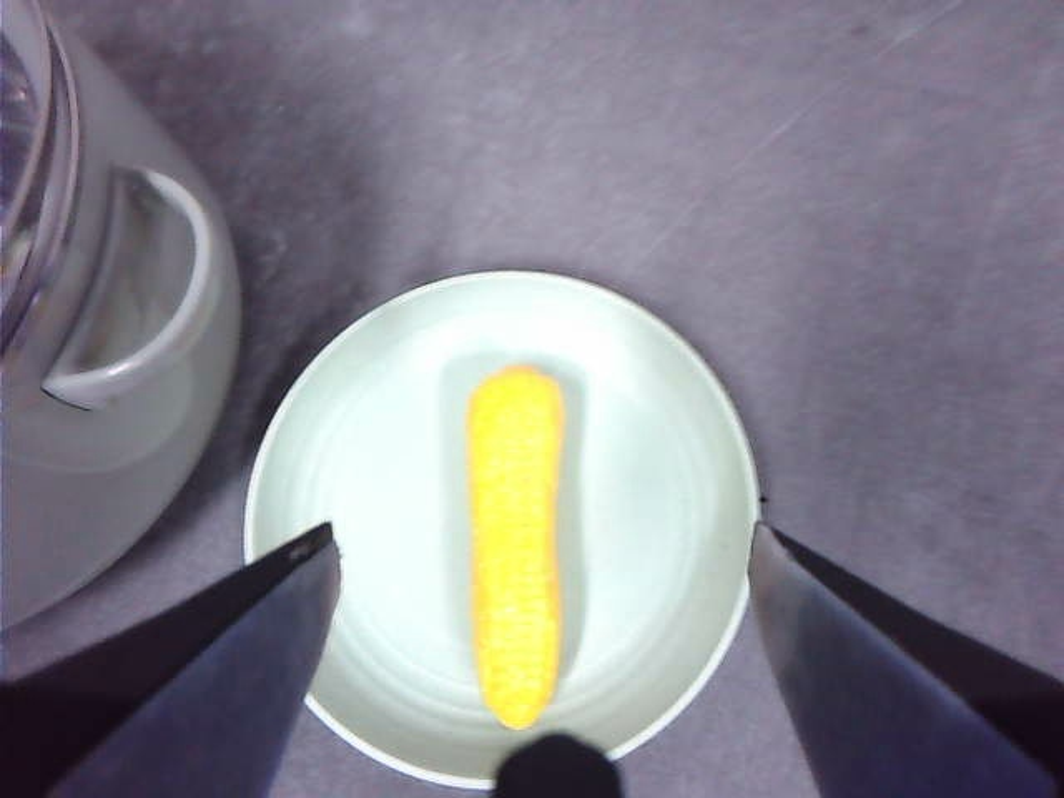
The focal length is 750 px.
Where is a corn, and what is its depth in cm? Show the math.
Location: (516, 408)
Endpoints: (515, 366), (515, 729)
Size in pixels = 729 - 366 = 363 px
True size ≈ 13.5 cm
Depth = focal length · true size / size in pixels = 750 · 13.5 / 363 = 27.9 cm
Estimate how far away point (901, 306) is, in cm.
34.3
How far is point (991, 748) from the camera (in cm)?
7.4
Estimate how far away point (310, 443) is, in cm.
31.5
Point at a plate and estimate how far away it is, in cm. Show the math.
Location: (363, 448)
Endpoints: (410, 293), (604, 749)
Size in pixels = √((604 - 410)² + (749 - 293)²) = 496 px
True size ≈ 19.7 cm
Depth = focal length · true size / size in pixels = 750 · 19.7 / 496 = 29.8 cm
